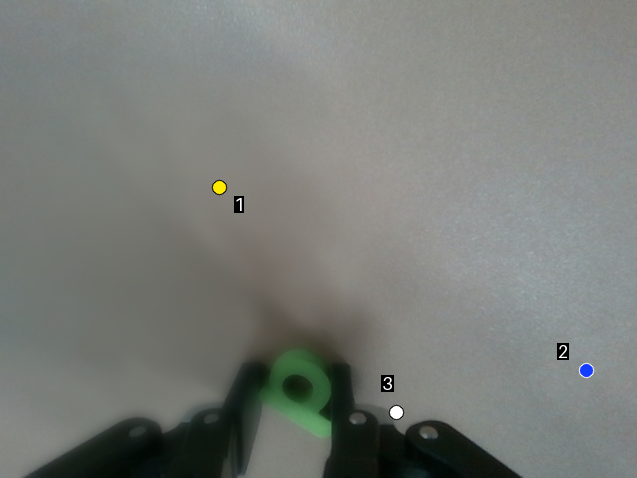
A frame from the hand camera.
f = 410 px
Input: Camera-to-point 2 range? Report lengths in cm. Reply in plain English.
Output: 15.2 centimetres, roughly.
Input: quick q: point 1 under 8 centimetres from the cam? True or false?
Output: False.
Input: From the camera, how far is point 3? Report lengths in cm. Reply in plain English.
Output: Somewhere near 15.7 centimetres.
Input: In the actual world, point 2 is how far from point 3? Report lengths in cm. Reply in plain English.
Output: It comes to 7.4 centimetres.
